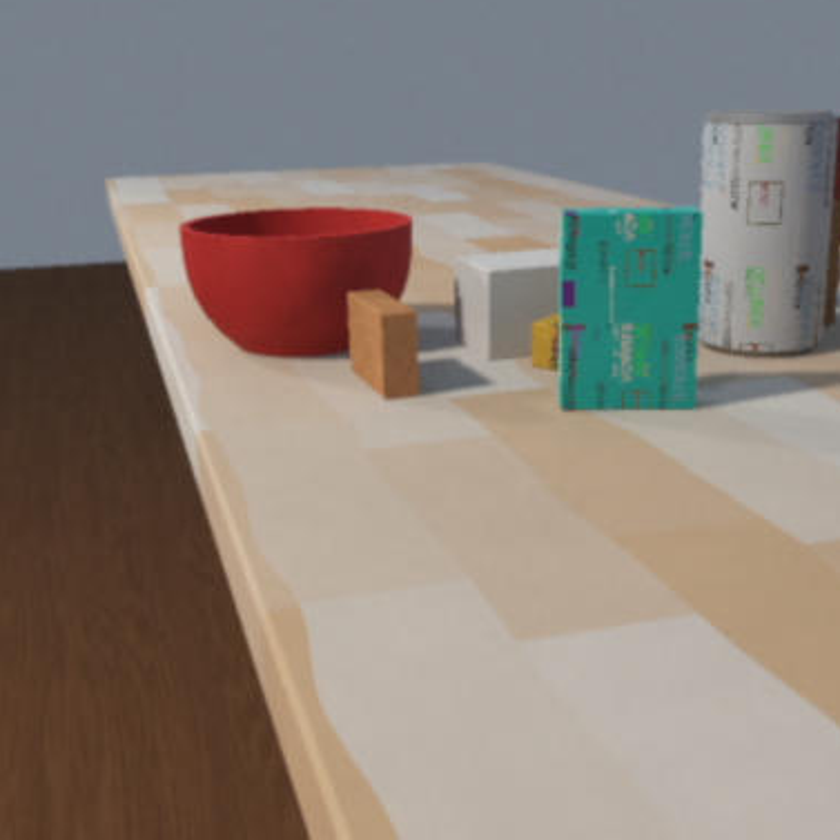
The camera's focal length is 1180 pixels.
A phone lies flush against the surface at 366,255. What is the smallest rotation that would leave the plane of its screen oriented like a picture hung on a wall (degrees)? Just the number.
3

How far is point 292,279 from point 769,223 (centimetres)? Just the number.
23.8

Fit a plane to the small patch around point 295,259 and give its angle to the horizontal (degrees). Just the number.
88

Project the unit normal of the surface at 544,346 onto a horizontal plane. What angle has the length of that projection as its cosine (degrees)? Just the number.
0

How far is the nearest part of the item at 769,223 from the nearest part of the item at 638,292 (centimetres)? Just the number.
8.3

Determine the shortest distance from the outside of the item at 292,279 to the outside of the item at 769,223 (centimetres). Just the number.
15.3

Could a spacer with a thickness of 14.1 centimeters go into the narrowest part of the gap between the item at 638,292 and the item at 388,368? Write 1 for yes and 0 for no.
0

